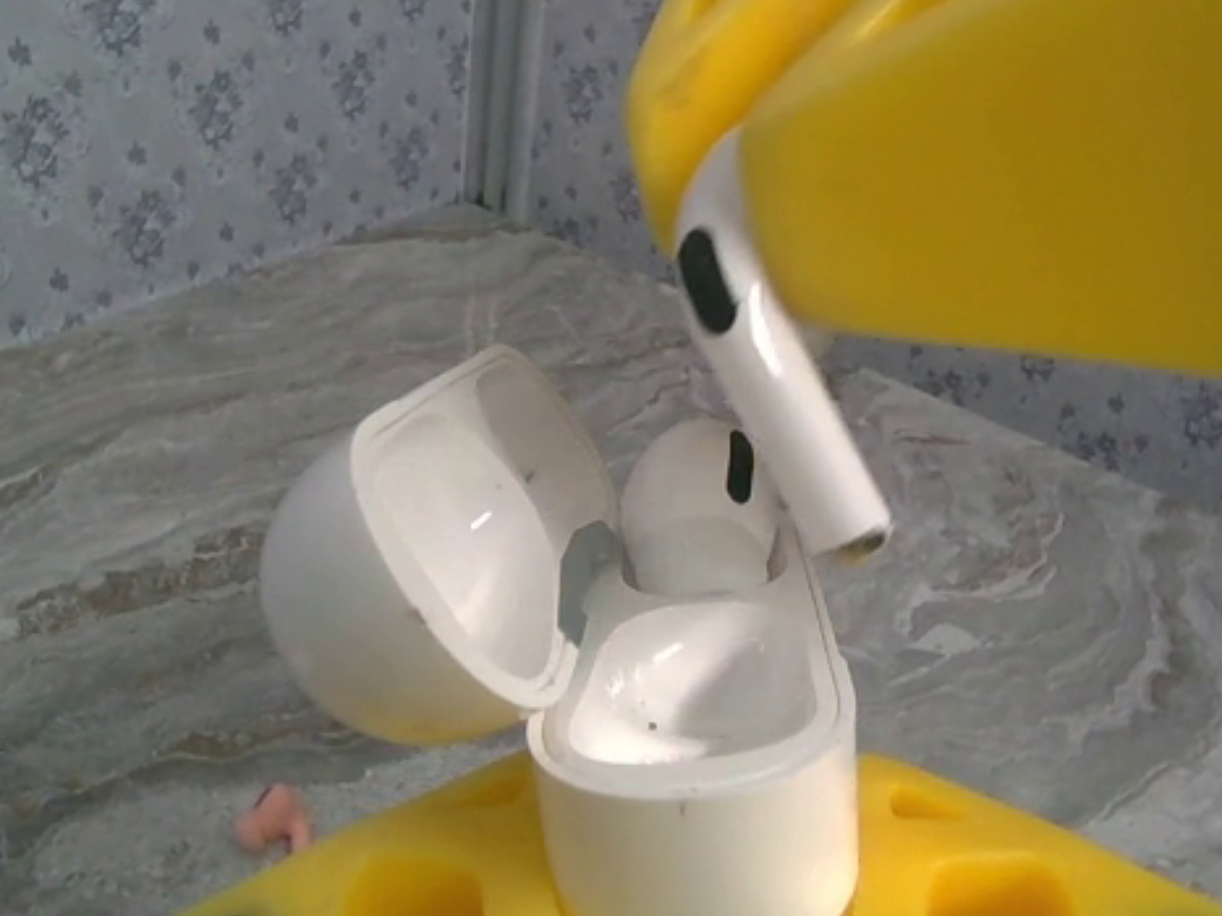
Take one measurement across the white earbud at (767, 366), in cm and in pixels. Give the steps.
Physical span ≈ 2.8 cm
Edges: (691, 181), (844, 551)
Span in the image = √((844 − 691)² + (551 − 181)²) = 400 px
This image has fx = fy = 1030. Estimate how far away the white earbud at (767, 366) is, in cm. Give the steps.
Distance from the camera = focal length × physical span / span in the image = 1030 × 2.8 / 400 = 7.2 cm
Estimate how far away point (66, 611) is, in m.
0.410
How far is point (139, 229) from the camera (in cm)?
62.7
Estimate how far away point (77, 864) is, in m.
0.324
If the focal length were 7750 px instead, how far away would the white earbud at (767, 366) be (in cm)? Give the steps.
Distance from the camera = focal length × physical span / span in the image = 7750 × 2.8 / 400 = 54.2 cm
